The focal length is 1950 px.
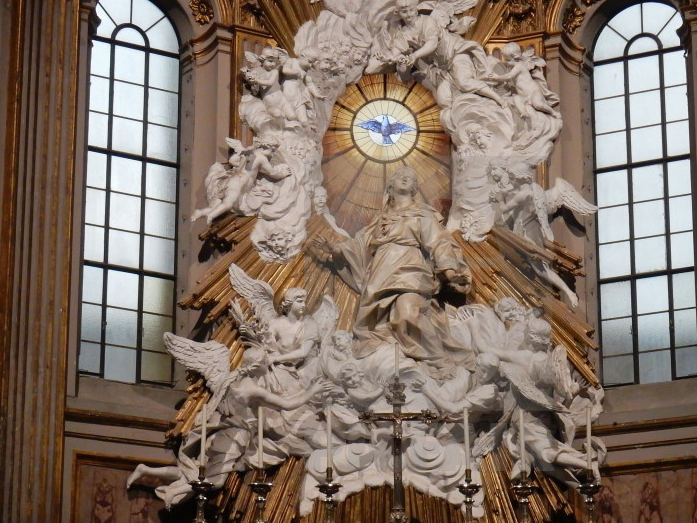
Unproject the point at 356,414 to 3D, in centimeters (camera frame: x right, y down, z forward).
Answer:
(7, 140, 1789)

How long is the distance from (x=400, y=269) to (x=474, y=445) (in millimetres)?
1801

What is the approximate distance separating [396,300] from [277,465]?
6.26 feet

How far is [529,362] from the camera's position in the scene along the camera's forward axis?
17.9 metres

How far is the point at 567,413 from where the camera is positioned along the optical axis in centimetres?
1796

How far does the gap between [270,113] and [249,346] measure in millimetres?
2400

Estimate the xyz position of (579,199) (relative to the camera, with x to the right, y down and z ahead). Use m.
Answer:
(2.26, -0.61, 19.03)

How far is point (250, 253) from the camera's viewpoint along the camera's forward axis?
18.9 meters

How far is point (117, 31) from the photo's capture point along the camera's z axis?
20086 mm

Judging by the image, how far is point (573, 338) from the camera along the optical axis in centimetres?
1868

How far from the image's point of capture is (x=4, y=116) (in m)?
18.6

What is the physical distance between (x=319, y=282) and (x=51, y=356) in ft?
8.66

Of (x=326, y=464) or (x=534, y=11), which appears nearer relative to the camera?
(x=326, y=464)

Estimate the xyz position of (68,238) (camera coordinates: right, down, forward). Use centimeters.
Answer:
(-265, -22, 1866)

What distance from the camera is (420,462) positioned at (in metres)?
17.8

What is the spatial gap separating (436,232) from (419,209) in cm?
30

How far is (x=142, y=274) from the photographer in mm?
19397

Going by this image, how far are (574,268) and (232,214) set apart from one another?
338 centimetres

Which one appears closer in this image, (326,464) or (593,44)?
(326,464)

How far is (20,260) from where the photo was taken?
18234mm
